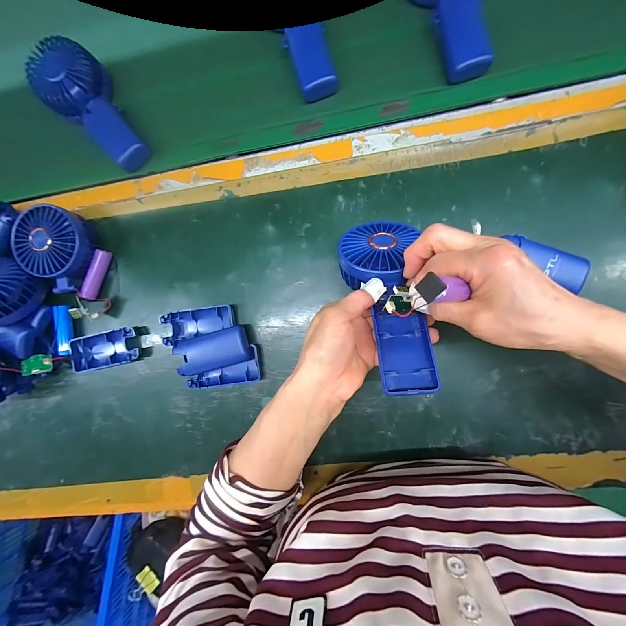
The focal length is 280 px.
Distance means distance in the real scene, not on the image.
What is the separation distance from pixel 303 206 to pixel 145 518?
0.72 m

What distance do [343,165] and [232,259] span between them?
17.6 cm

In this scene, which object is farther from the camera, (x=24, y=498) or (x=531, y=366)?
(x=24, y=498)

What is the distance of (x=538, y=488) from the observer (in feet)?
0.69

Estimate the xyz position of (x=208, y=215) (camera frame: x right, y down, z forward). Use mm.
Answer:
(-134, -125, 355)

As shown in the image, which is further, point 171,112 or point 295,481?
point 171,112

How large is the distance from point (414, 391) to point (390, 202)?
22.2 cm

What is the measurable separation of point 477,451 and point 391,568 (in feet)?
0.62

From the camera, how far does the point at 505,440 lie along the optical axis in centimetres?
30.7

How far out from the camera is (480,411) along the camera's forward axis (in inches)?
12.13

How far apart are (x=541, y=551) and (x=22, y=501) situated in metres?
0.60

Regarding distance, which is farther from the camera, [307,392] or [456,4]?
[456,4]

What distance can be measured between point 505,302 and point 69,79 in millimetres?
542

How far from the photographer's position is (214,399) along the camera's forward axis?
35.0cm

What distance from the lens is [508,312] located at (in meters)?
0.18

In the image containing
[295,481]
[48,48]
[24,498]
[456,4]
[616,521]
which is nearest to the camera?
[616,521]

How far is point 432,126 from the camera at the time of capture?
0.32 m

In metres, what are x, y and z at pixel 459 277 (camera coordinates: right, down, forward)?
(0.100, -0.024, 0.190)

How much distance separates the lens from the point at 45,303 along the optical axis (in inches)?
14.23

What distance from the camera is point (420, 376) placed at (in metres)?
0.23

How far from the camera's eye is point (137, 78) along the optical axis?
0.38 metres

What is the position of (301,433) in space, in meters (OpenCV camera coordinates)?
(-0.010, 0.101, 0.233)

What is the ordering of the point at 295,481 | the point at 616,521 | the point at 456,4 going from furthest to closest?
the point at 456,4
the point at 295,481
the point at 616,521
